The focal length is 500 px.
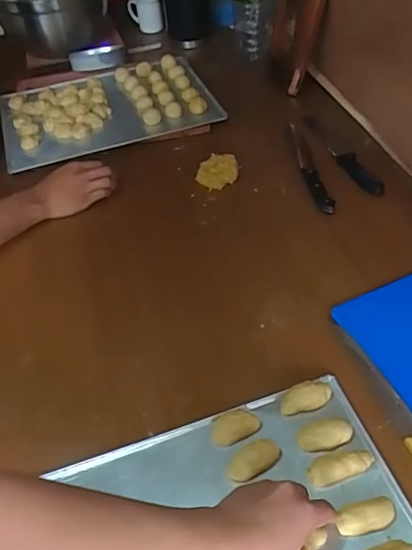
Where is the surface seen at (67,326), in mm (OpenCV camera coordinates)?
(-205, 77, 743)

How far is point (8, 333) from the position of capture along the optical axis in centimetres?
72.8

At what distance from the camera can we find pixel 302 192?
0.88 m

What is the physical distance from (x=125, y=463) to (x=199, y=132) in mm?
675

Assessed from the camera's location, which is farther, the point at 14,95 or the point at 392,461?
the point at 14,95

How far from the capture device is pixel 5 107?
106.2 centimetres

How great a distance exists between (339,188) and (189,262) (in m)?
0.30

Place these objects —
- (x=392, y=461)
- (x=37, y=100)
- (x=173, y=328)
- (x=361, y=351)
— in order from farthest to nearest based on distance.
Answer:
(x=37, y=100)
(x=173, y=328)
(x=361, y=351)
(x=392, y=461)

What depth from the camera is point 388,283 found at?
731mm

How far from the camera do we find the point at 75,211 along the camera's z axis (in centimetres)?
87.1

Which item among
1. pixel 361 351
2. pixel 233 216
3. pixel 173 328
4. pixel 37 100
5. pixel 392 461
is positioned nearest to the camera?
pixel 392 461

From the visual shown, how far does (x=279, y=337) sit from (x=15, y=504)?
0.43m

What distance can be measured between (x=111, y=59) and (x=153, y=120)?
0.974ft

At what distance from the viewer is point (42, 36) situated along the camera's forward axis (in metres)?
1.16

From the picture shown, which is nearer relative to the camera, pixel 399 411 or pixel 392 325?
pixel 399 411

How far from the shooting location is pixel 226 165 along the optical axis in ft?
2.98

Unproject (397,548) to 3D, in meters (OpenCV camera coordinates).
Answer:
(0.189, 0.269, 0.476)

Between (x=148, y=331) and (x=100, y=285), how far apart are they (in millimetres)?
122

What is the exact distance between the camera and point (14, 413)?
641 millimetres

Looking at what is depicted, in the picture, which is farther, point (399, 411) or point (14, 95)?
point (14, 95)

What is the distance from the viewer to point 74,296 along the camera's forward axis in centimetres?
77.7

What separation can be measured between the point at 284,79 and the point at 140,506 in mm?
990

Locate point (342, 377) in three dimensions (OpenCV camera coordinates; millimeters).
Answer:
(177, 132, 635)
